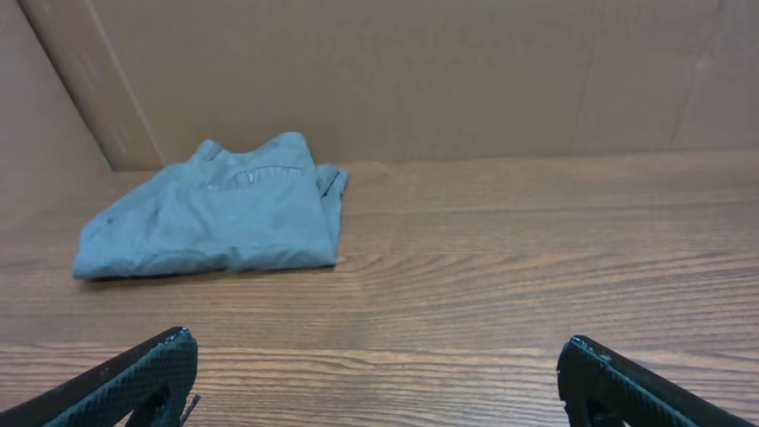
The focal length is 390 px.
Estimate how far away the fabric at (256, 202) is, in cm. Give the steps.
Real size ≈ 27.7 cm
Opposite edges: (105, 210), (340, 198)
Size in pixels = √((340 − 105)² + (210 − 198)²) = 235 px
Depth = focal length × real size / size in pixels = 390 × 27.7 / 235 = 46.0 cm
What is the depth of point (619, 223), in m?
0.42
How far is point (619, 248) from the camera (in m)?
0.39
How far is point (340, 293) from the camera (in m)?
0.36
